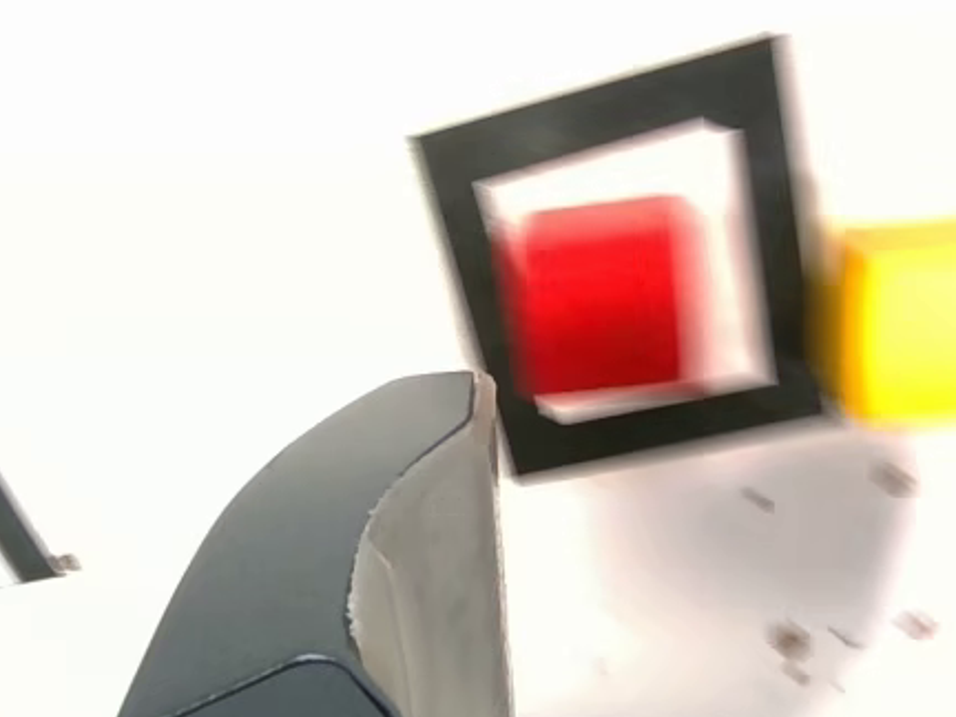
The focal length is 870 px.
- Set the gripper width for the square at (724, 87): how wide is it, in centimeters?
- I'd say 9.0 cm.
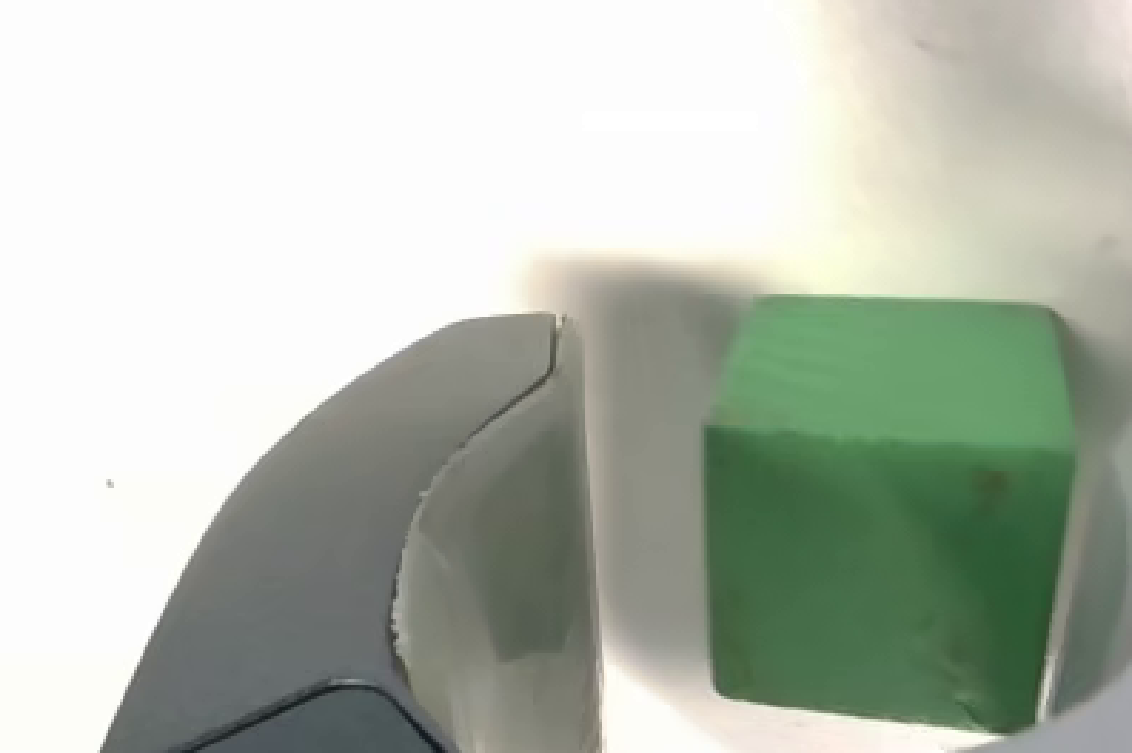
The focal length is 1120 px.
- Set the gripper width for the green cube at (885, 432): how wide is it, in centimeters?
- I'd say 3.6 cm.
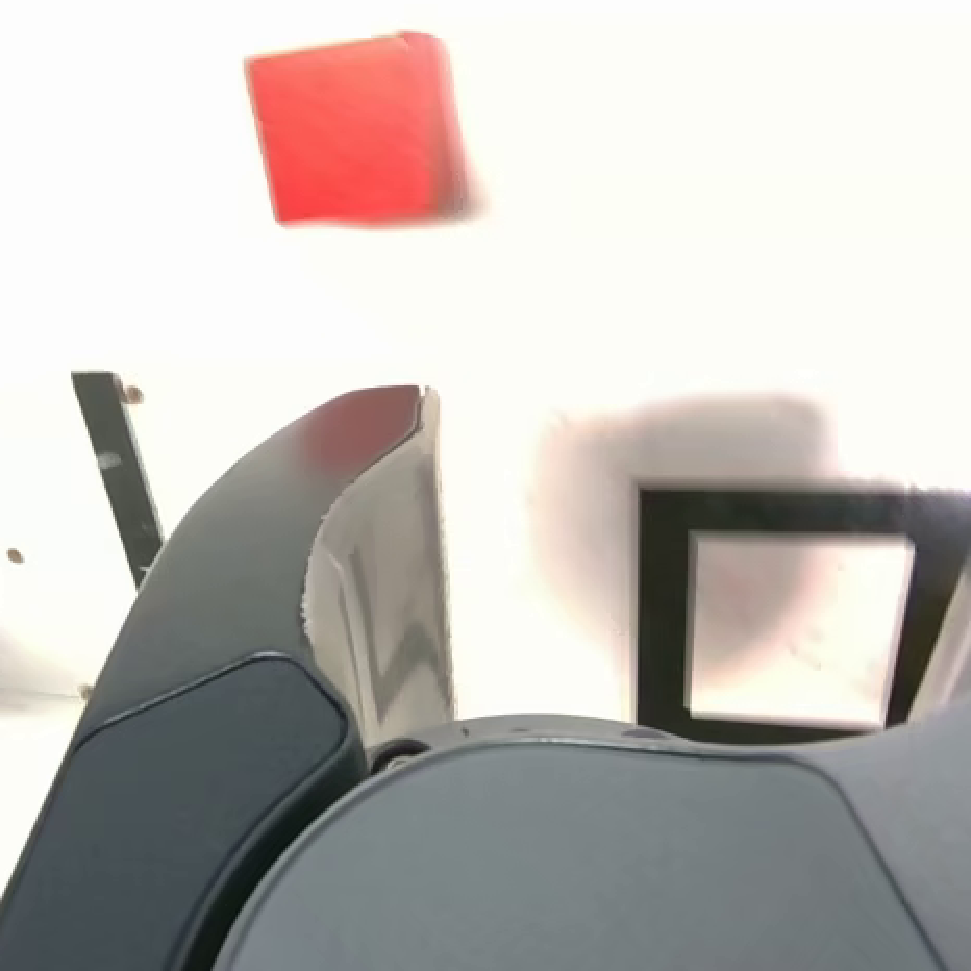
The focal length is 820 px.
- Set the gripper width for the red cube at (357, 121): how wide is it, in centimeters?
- I'd say 5.0 cm.
